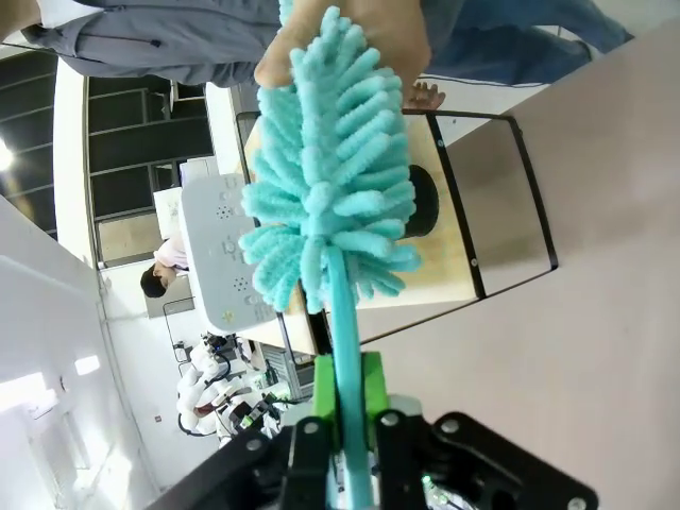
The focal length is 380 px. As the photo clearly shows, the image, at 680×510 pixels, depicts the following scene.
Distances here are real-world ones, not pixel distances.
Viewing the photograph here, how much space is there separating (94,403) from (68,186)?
3618 mm

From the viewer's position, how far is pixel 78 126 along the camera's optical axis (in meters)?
5.224

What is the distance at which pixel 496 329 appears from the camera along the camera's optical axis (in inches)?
22.00

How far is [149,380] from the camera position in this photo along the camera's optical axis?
217.72 inches

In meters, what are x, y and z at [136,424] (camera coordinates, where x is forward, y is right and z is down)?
(5.310, -3.365, 2.670)

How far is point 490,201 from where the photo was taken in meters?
0.521

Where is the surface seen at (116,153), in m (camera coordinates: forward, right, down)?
(5.683, -3.891, -1.889)

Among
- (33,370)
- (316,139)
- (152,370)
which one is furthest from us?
(152,370)

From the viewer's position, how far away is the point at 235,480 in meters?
0.085

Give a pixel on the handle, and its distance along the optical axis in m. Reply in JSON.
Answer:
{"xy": [340, 394], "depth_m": 0.123}

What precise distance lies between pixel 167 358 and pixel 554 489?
652.1 centimetres

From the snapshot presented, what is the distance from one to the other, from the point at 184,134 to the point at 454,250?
6897 millimetres

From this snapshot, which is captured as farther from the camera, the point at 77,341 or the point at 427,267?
the point at 77,341

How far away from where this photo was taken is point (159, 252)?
242.6cm

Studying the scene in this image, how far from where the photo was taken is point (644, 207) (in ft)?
1.036

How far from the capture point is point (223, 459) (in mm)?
90

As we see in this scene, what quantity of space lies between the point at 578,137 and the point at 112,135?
710.7cm

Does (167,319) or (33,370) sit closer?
(33,370)
